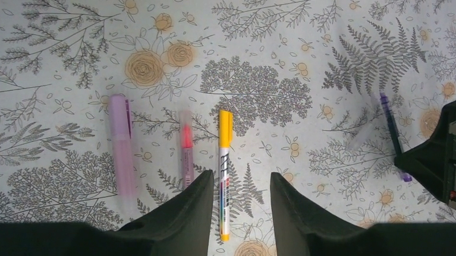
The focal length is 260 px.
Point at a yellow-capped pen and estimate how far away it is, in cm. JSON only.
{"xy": [224, 172], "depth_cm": 27.8}
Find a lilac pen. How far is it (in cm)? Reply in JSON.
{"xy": [120, 146], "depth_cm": 24.6}
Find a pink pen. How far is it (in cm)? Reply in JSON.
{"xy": [185, 148], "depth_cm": 26.5}
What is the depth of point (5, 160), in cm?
24.5
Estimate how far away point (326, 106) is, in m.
0.308
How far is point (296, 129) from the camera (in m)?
0.300
